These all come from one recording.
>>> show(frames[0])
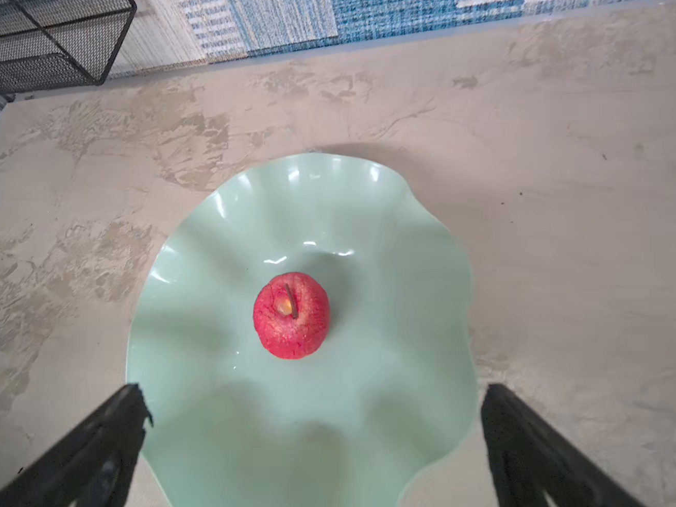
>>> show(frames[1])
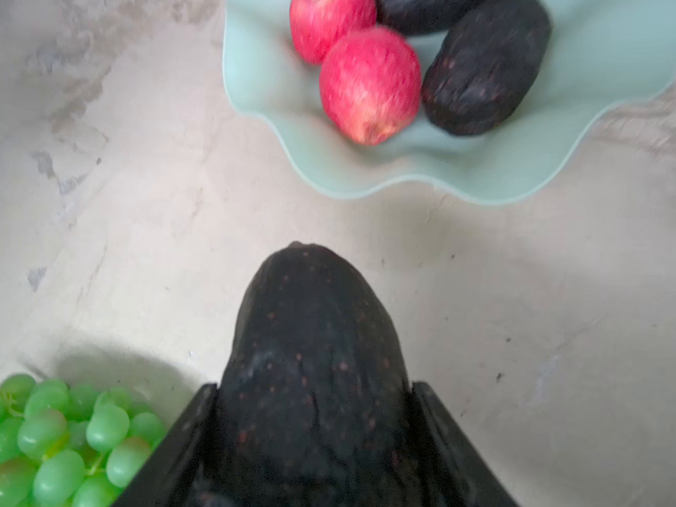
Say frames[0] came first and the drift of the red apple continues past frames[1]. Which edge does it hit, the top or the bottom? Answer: The top.
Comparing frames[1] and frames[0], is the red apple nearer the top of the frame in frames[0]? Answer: No.
